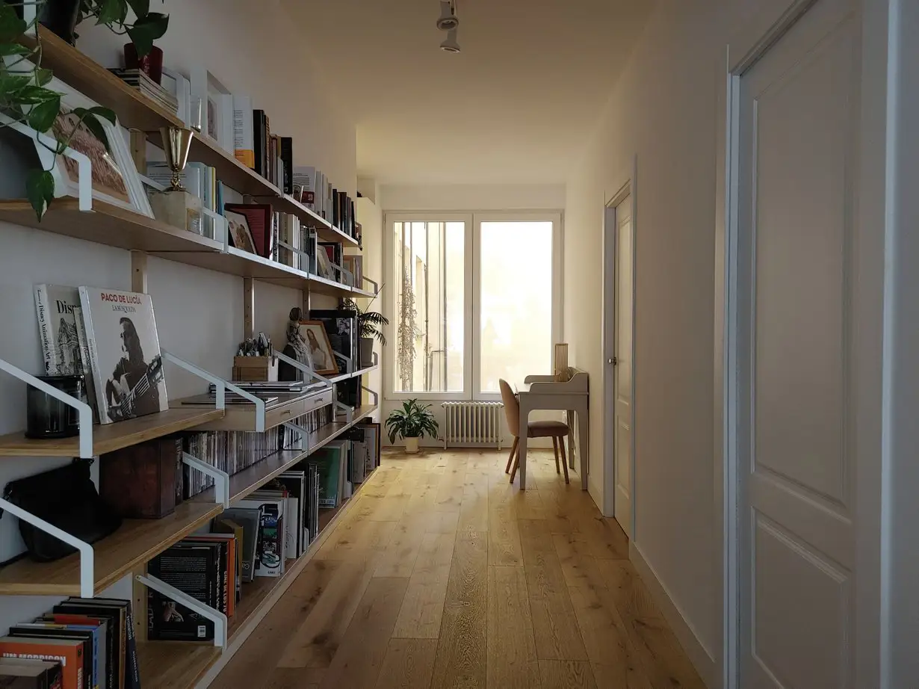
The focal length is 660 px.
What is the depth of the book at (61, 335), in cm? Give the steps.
Edges: (55, 285), (60, 375)
Physical size: about 22.1 cm
Size in pixels = sqrt((60 - 55)^2 + (375 - 285)^2) = 90 px
Depth = focal length * physical size / size in pixels = 660 * 22.1 / 90 = 162.1 cm
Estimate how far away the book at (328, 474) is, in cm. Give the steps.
Edges: (328, 444), (332, 508)
Physical size: about 36.0 cm
Size in pixels = sqrt((332 - 328)^2 + (508 - 444)^2) = 64 px
Depth = focal length * physical size / size in pixels = 660 * 36.0 / 64 = 371.2 cm
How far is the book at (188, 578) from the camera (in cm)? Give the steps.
Edges: (185, 542), (185, 641)
Physical size: about 32.7 cm
Size in pixels = 641 - 542 = 99 px
Depth = focal length * physical size / size in pixels = 660 * 32.7 / 99 = 218.0 cm
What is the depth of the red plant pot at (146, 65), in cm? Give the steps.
Edges: (156, 46), (156, 83)
Physical size: about 10.5 cm
Size in pixels = 83 - 46 = 37 px
Depth = focal length * physical size / size in pixels = 660 * 10.5 / 37 = 187.3 cm
